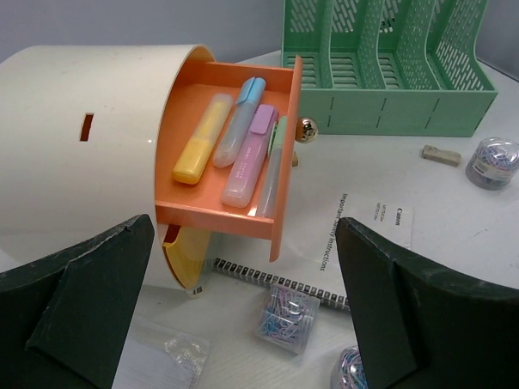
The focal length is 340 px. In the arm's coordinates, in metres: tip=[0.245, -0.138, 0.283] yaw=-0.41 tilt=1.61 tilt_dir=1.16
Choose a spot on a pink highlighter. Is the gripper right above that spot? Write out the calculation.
Pink highlighter: at (237, 193)
Where the gripper would land: (254, 372)
Gap right in the picture: about -0.010 m
Gap up in the picture: about 0.084 m
Picture right, in the arm's axes = (cos(yaw), sin(yaw)) = (cos(-0.41), sin(-0.41)) = (0.917, -0.399)
Picture up, in the arm's axes = (-sin(yaw), cos(yaw)) = (0.399, 0.917)
Move = gap right * picture right + gap up * picture up = -0.010 * (0.917, -0.399) + 0.084 * (0.399, 0.917) = (0.024, 0.081) m
Goal = tip + move = (0.245, -0.138) + (0.024, 0.081) = (0.269, -0.057) m
Length of the move = sqrt(0.024^2 + 0.081^2) = 0.084 m
Lined up (within 0.02 m)? 0.084 >= 0.02, so no
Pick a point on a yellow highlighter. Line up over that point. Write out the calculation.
Yellow highlighter: at (189, 167)
Where the gripper would land: (254, 372)
Gap right in the picture: about -0.050 m
Gap up in the picture: about 0.107 m
Picture right, in the arm's axes = (cos(yaw), sin(yaw)) = (cos(-0.41), sin(-0.41)) = (0.917, -0.399)
Picture up, in the arm's axes = (-sin(yaw), cos(yaw)) = (0.399, 0.917)
Move = gap right * picture right + gap up * picture up = -0.050 * (0.917, -0.399) + 0.107 * (0.399, 0.917) = (-0.003, 0.118) m
Goal = tip + move = (0.245, -0.138) + (-0.003, 0.118) = (0.242, -0.020) m
Length of the move = sqrt((-0.003)^2 + 0.118^2) = 0.118 m
Lined up already (within 0.02 m)? 0.118 >= 0.02, so no
